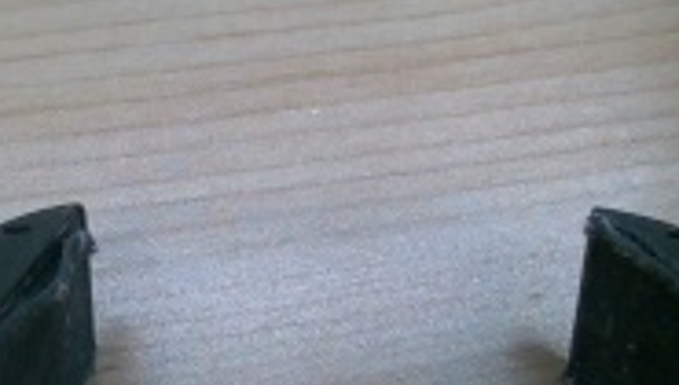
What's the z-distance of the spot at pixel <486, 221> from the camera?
Maybe 12.0 centimeters.
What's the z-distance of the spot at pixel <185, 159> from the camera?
Maybe 12.1 centimeters.
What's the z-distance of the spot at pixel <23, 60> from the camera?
Maybe 12.9 centimeters.
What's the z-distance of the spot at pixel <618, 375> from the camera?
Maybe 8.6 centimeters.
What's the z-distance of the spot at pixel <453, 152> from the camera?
Maybe 12.6 centimeters.
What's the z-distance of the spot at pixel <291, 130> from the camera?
Maybe 12.6 centimeters.
